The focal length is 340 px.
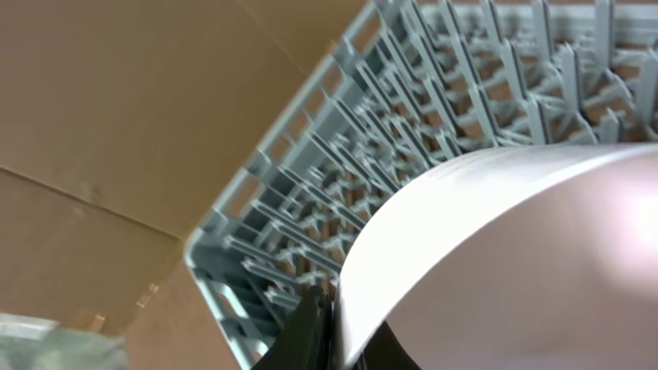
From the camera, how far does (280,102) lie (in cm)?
61.0

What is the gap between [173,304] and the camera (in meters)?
0.545

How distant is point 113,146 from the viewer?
19.02 inches

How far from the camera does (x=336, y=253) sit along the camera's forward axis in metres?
0.397

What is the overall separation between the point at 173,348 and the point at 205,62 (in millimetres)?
437

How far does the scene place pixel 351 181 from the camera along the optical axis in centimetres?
43.1

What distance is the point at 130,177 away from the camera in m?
0.511

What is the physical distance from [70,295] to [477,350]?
2.060ft

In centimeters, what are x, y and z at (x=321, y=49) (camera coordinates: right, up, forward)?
(-2.0, 25.2, 61.9)

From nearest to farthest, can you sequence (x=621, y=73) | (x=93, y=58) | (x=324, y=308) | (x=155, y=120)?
(x=324, y=308), (x=621, y=73), (x=93, y=58), (x=155, y=120)

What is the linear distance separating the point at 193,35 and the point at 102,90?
14.9cm

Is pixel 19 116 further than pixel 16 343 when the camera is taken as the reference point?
No

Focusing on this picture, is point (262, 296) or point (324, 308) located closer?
point (324, 308)

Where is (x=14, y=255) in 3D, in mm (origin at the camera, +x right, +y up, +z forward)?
(-447, -98, 465)

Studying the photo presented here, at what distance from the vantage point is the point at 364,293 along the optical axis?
2.96 inches

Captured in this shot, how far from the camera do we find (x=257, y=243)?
47.2 centimetres

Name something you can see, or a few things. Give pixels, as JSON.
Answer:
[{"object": "white bowl", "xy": [514, 256]}]

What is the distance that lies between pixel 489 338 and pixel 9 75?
55.3cm
